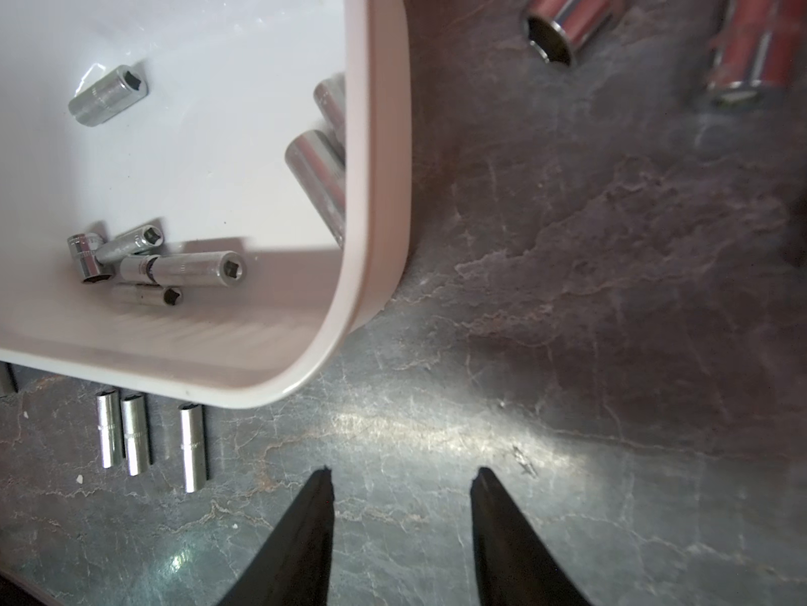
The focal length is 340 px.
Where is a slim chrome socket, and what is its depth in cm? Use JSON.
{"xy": [193, 430], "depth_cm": 19.4}
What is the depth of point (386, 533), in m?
0.161
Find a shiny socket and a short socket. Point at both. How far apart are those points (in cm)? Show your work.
Shiny socket: pixel (119, 89), depth ≈ 18.9 cm
Short socket: pixel (82, 243), depth ≈ 20.7 cm
Difference in the image plane ≈ 8.6 cm
Depth difference = 20.7 - 18.9 = 1.8 cm
Straight-line distance = √(difference in the image plane² + depth difference²) = √(8.6² + 1.8²) = 8.8 cm
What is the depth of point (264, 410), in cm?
18.3
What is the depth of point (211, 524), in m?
0.208
